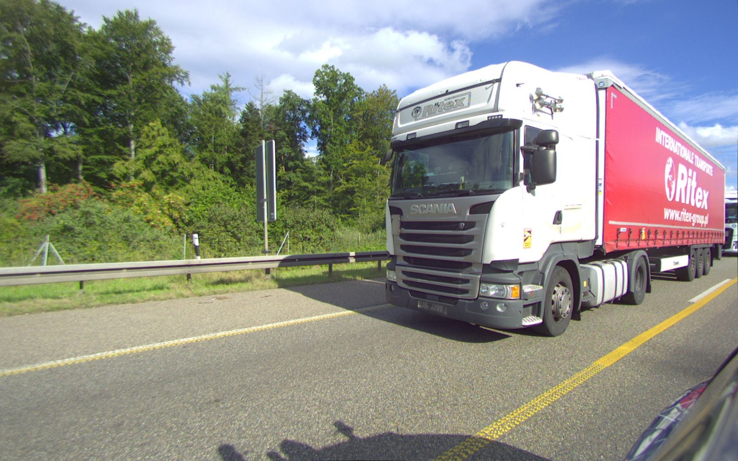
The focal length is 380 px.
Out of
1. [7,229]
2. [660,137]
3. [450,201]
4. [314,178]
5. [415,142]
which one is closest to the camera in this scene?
[450,201]

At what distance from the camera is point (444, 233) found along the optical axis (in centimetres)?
535

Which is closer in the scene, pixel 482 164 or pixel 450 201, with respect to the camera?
pixel 450 201

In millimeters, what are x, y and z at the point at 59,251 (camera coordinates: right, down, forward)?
(-10373, 818, 12987)

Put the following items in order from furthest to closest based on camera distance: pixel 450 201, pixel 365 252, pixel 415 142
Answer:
pixel 365 252, pixel 415 142, pixel 450 201

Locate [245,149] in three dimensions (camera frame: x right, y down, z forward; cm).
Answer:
(-1959, -1222, 6289)

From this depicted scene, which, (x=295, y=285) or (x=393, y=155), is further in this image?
(x=295, y=285)

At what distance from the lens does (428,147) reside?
272 inches

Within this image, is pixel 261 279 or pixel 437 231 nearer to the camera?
pixel 437 231

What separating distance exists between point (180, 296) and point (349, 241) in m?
15.5

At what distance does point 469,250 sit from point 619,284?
3819mm

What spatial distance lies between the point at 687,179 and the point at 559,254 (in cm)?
784

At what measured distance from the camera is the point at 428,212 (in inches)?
216

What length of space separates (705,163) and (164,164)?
97.1 ft

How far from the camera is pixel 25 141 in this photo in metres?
35.9

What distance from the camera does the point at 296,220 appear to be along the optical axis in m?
20.1

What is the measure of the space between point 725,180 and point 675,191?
7805 millimetres

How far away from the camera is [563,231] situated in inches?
210

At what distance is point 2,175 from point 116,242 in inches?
2202

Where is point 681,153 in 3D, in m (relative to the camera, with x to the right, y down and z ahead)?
(7.99, -1.77, 9.60)

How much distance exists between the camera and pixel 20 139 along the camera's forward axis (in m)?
37.3

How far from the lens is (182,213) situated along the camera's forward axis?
18.4 meters

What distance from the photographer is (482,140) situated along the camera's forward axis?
698 centimetres
